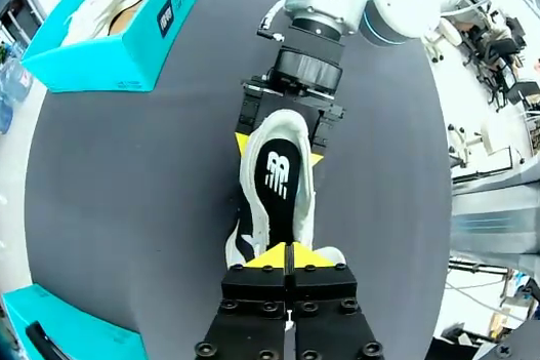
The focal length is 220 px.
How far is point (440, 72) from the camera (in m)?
1.798
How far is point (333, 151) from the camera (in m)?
0.356
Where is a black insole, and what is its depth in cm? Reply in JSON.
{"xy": [279, 158], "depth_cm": 28.8}
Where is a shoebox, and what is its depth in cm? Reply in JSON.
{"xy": [124, 61], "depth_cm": 20.4}
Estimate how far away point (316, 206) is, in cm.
32.9
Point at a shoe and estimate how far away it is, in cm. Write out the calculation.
Pixel: (277, 206)
Edges: (242, 188), (313, 188)
Span in the image = 313 - 242 = 71 px
Real span: about 8.1 cm
Depth = focal length * real span / span in the image = 220 * 8.1 / 71 = 25.1 cm
